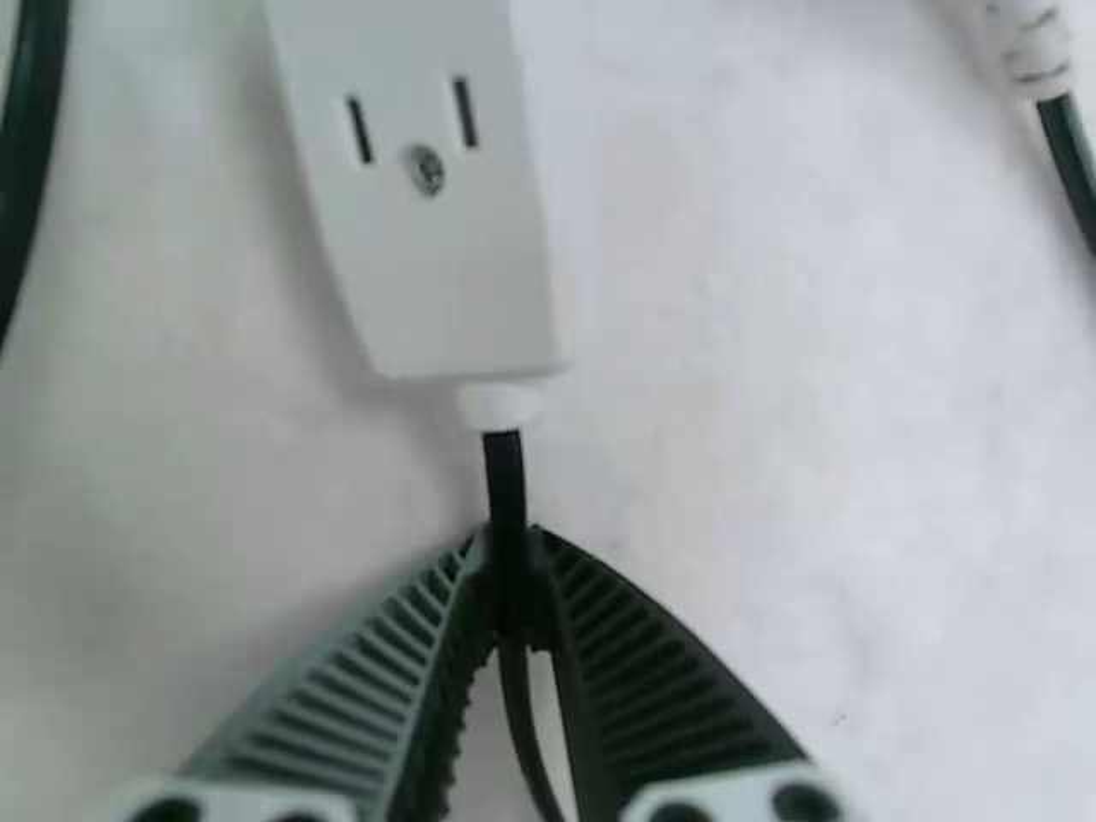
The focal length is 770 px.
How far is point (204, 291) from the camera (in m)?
0.109
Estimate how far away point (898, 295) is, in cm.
11.6
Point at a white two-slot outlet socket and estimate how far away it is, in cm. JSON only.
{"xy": [401, 89], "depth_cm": 8.9}
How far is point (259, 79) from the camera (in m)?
0.103
